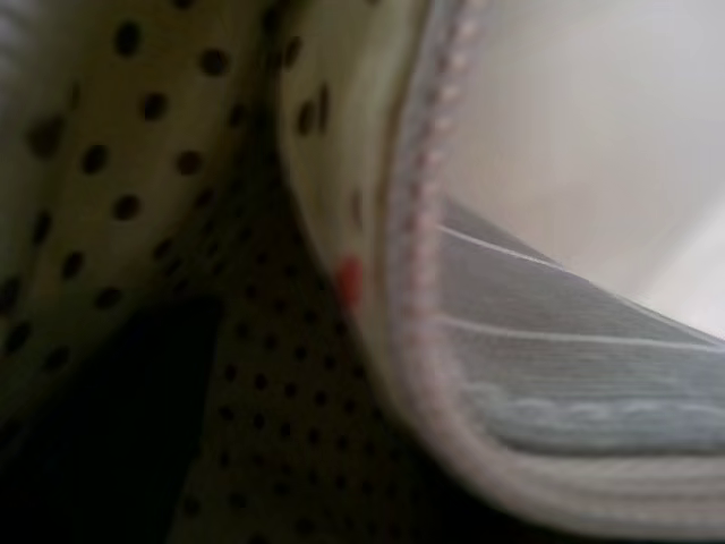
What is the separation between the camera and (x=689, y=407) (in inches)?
2.60

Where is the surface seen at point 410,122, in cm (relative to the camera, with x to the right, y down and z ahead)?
(0.7, -2.0, 6.0)

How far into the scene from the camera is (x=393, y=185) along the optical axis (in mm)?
61

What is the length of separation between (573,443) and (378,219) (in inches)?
1.51

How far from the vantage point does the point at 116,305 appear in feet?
0.21

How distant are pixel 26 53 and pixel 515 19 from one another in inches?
6.14

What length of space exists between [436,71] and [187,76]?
33mm

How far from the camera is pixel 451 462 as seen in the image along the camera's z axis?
56 mm

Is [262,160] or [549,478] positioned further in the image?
[262,160]

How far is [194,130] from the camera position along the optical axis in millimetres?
59

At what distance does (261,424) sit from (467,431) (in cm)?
4.3

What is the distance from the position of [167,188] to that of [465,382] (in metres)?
0.05

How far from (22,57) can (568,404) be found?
0.09m

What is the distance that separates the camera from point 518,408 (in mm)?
61

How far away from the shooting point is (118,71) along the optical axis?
52mm

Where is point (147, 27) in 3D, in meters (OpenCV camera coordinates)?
(-0.024, -0.028, 0.051)

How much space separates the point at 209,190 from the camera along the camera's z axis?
6.8 cm

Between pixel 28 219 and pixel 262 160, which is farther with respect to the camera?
pixel 262 160

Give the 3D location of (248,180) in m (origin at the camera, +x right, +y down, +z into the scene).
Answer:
(-0.018, -0.015, 0.074)

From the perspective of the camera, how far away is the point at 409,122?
2.37 inches
